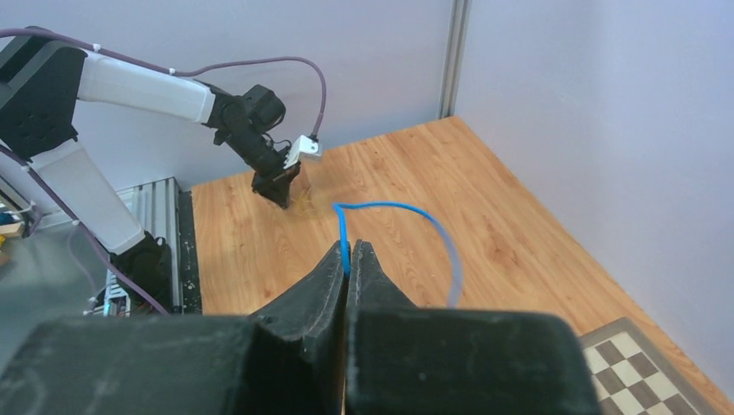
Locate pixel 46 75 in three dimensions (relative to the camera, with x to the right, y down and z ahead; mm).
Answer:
(-335, -137, 388)

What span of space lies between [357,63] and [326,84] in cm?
8.6

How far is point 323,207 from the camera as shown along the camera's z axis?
80.8 cm

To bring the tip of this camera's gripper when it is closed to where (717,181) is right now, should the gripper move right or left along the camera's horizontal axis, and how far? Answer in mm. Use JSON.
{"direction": "right", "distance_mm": 452}

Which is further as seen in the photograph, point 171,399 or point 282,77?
point 282,77

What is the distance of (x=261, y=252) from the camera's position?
28.98 inches

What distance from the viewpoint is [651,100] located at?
0.509 m

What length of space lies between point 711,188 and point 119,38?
938 mm

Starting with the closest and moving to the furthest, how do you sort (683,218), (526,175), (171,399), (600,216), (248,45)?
(171,399)
(683,218)
(600,216)
(248,45)
(526,175)

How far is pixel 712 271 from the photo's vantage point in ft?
1.637

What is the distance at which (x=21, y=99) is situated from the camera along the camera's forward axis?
382mm

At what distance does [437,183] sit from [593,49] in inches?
15.07

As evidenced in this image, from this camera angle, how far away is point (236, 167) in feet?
3.071

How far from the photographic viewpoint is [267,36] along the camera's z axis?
740 mm

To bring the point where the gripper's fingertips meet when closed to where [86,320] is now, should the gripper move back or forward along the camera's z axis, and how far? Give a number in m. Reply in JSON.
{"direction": "back", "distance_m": 0.116}

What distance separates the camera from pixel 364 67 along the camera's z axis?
86.4cm

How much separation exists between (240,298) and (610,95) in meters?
0.697

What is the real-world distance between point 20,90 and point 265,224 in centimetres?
45.8

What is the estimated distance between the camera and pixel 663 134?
50.8 centimetres

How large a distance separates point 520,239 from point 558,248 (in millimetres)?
71

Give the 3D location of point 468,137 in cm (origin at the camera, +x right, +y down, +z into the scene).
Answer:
(26.9, -17.5, 94.8)

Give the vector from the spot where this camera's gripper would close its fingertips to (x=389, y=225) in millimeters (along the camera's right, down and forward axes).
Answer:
(59, 23, 618)

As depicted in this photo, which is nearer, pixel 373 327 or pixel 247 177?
pixel 373 327

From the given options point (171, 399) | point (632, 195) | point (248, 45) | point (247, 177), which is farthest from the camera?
point (247, 177)

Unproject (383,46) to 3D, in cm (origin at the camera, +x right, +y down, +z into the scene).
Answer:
(4.7, -36.2, 84.3)

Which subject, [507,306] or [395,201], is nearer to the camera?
[507,306]

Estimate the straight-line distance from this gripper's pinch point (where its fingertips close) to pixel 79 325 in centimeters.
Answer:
11.8
